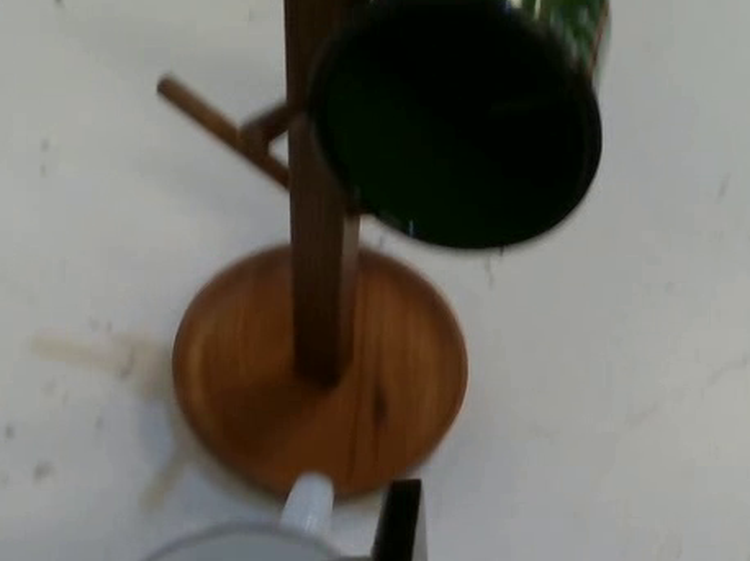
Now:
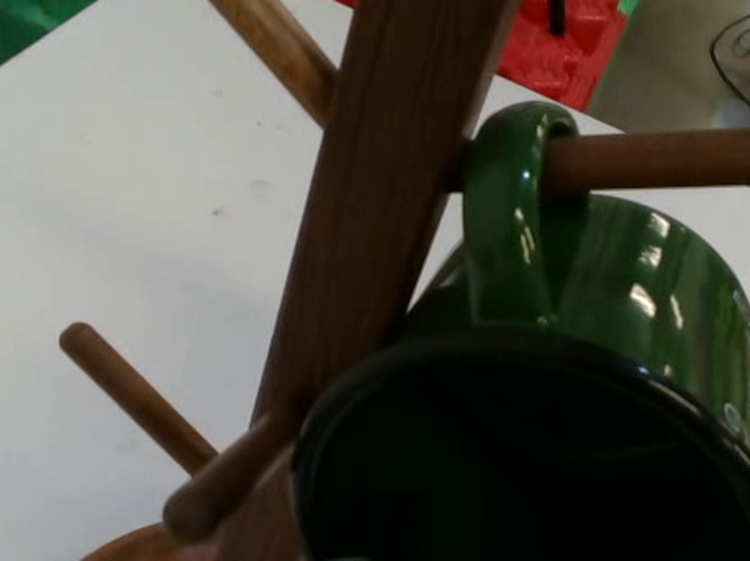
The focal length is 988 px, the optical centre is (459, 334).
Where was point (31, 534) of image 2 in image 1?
[168, 276]
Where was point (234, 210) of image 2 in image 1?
[264, 12]
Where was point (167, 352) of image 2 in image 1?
hidden
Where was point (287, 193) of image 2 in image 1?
out of view
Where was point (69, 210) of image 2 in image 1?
[133, 36]
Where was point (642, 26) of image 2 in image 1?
out of view
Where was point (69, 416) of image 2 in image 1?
[174, 192]
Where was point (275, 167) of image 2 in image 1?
out of view
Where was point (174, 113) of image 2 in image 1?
out of view
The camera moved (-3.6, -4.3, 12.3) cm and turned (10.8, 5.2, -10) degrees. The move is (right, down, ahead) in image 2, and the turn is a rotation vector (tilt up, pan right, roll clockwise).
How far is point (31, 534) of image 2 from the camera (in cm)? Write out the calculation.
Same point in image 1: (168, 276)
Lens distortion: small
With the camera's turn undone = (168, 276) rotated by (-10.8, -5.2, 10) degrees = (66, 404)
Parallax in y = 404 - 534 = -130 px
Pixels from centre = 404 - 334 = 70 px
Depth = (focal length * move down - pixels from centre * move ahead) / parallax = (988 * (-4.3) - 70 * 12.3) / (-130) = (-4248.4 - 861) / (-130) = -5109.4 / (-130) = 39.3 cm
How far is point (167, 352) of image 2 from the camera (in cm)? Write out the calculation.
Same point in image 1: hidden, so can't triangulate
Depth: about 48.1 cm
